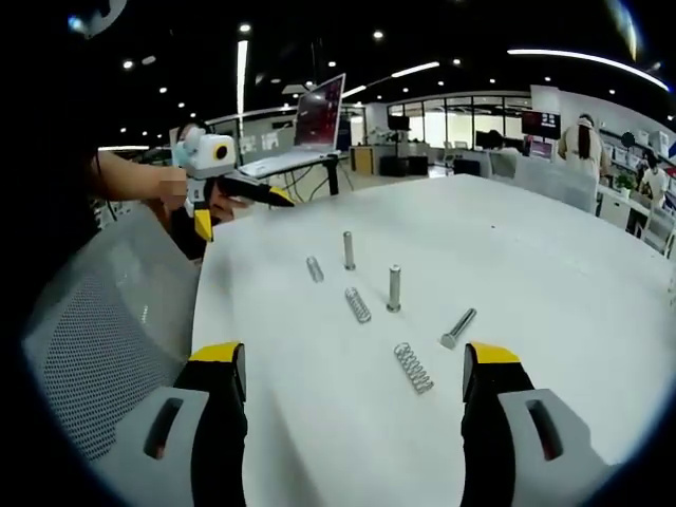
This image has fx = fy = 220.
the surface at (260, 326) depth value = 0.237 meters
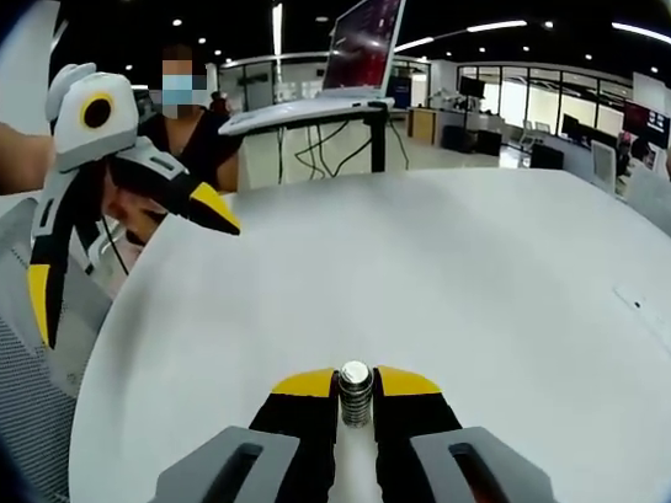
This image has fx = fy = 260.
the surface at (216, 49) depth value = 3.875 meters
